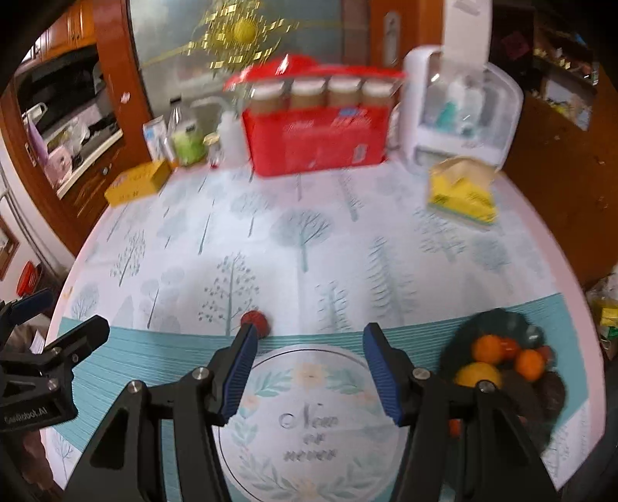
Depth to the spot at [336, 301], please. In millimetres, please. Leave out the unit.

285

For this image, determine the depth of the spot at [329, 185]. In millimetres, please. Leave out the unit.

428

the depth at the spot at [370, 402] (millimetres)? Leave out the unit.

211

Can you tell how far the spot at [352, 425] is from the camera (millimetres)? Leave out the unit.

197

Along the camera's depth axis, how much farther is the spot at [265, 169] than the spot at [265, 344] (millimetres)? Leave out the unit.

176

